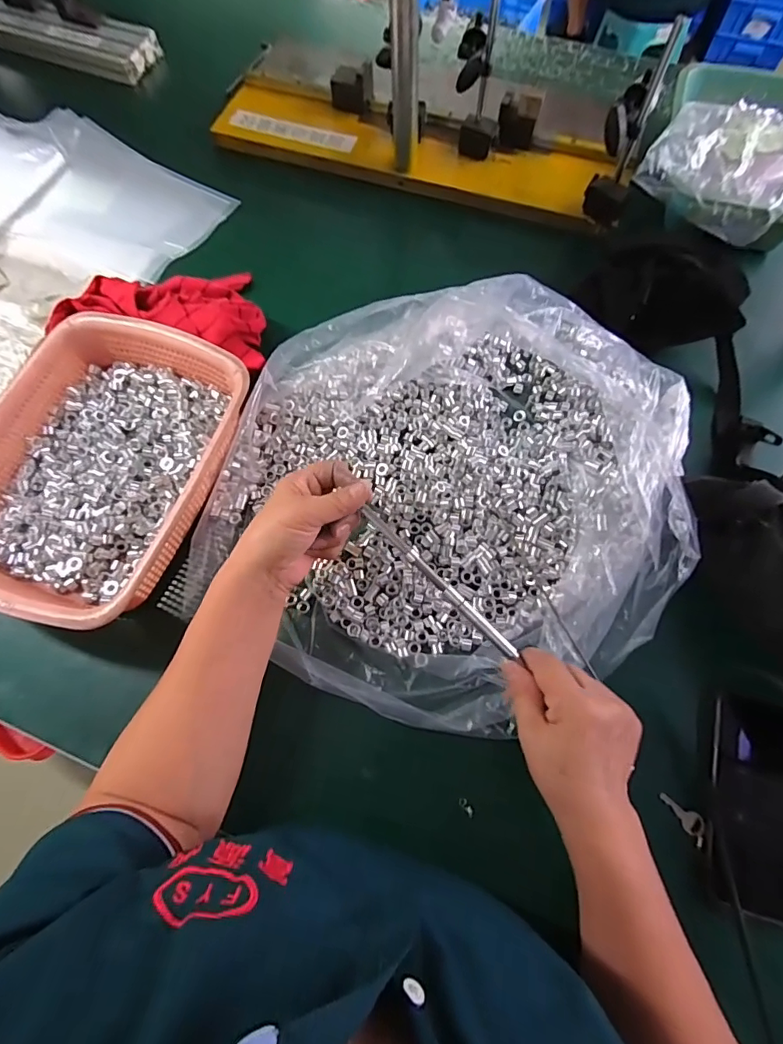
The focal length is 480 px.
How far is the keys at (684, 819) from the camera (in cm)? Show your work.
Edges: (661, 793), (702, 848)
Physical size ≈ 5.8 cm
Size in the image = sqrt((702 - 661)^2 + (848 - 793)^2) = 69 px
Depth = focal length * physical size / size in the image = 480 * 5.8 / 69 = 40.3 cm
